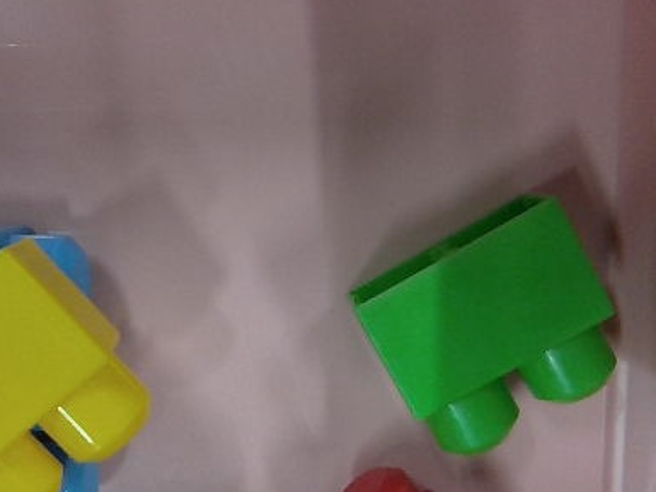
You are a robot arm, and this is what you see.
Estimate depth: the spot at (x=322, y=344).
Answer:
25.2 centimetres.
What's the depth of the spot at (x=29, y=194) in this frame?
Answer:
Roughly 24.6 centimetres from the viewpoint.
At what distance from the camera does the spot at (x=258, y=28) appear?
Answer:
The camera is 24.3 centimetres from the spot at (x=258, y=28).
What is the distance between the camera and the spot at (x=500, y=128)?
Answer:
Maybe 24.7 centimetres.
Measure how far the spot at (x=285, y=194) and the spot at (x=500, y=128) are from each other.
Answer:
roughly 6.8 centimetres
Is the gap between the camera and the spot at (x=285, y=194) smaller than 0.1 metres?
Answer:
nope
